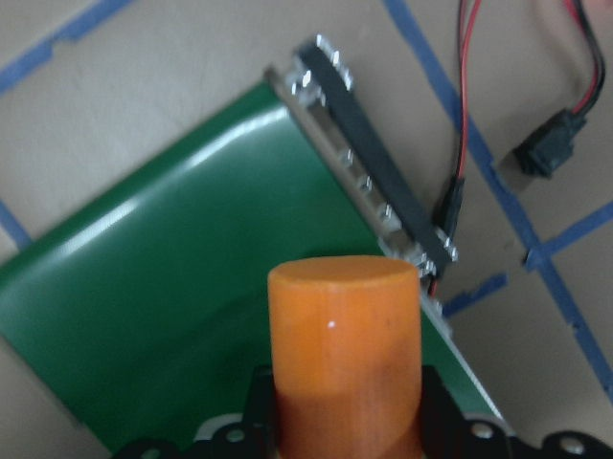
Pixel (548, 329) is how far from the camera? No need to be exact.
27 centimeters

For the log: distance between pixel (19, 107) and pixel (476, 265)? No need to be exact.
26 centimeters

Estimate the distance between the camera and pixel (24, 52). No need to be exact.
23 centimeters

Judge whether pixel (546, 122) lies more than 60 centimeters away from the camera.
no

Depth check: which is nearer the camera, pixel (319, 430) or pixel (476, 265)?
pixel (319, 430)

farther from camera: pixel (233, 163) or pixel (19, 107)?
pixel (19, 107)

Distance between pixel (233, 163) and pixel (319, 430) please
No need to be exact.
10 centimeters

